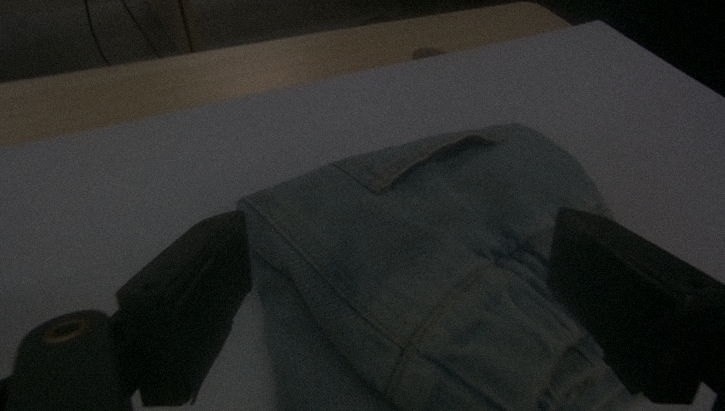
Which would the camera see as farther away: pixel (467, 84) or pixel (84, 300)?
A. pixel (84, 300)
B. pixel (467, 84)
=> B
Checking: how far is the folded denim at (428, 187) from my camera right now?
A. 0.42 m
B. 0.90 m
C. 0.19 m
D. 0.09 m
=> C
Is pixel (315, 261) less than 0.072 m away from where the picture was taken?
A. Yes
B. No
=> B
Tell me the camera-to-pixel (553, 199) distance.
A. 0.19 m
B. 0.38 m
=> A
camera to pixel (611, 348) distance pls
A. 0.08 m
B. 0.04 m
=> A
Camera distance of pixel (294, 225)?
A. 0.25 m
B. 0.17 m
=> B
